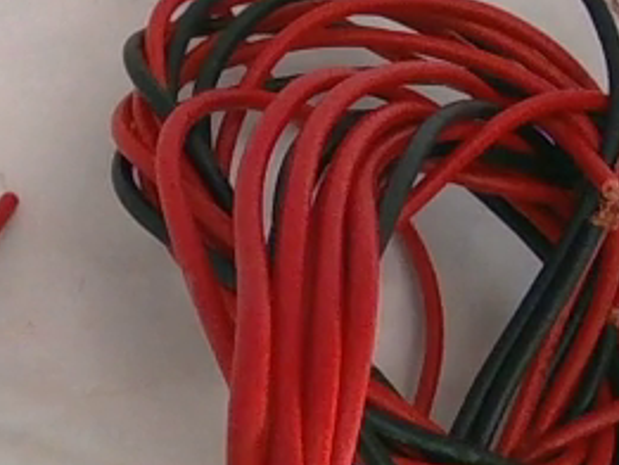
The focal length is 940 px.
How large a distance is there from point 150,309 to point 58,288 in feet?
0.052

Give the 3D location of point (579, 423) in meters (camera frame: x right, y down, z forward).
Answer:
(0.042, 0.030, 0.146)

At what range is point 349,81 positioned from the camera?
12.9 cm

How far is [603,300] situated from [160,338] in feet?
0.239

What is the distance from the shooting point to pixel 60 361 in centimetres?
15.1

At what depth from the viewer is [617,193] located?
0.149 m

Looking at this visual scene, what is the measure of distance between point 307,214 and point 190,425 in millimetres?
66

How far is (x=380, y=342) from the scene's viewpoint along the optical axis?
169 mm

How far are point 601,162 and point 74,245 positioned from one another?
0.088 metres

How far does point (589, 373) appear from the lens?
0.152 metres

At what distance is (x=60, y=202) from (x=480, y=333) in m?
0.080

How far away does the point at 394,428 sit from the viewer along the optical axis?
0.129m

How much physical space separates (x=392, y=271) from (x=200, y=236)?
0.057 meters

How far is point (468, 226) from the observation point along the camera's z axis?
0.601 feet

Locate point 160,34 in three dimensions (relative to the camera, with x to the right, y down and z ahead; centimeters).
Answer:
(-2.5, -3.2, 15.3)

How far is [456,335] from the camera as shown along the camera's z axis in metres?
0.174

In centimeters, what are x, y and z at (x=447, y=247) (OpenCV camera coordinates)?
(2.6, 0.3, 18.0)

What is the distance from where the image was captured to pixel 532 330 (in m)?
0.147
